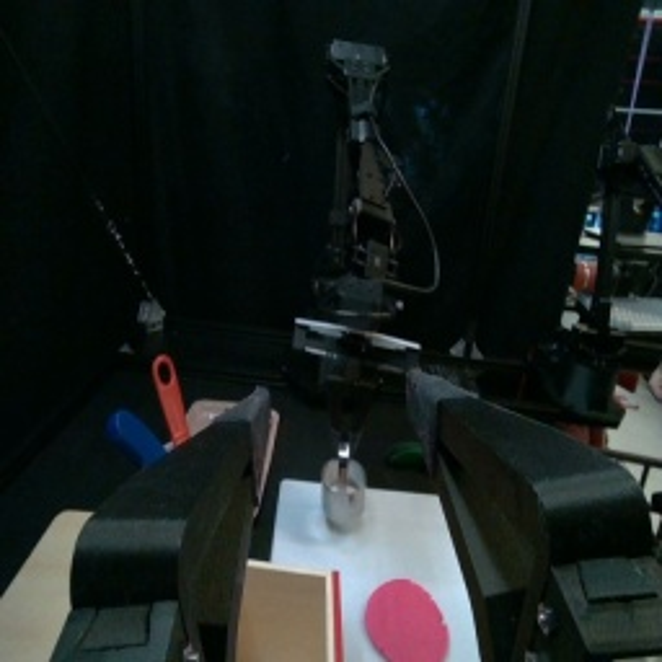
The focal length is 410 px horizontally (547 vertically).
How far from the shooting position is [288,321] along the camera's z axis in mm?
965

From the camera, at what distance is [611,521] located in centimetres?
6.0

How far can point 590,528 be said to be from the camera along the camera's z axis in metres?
0.060

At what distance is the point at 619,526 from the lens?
60mm
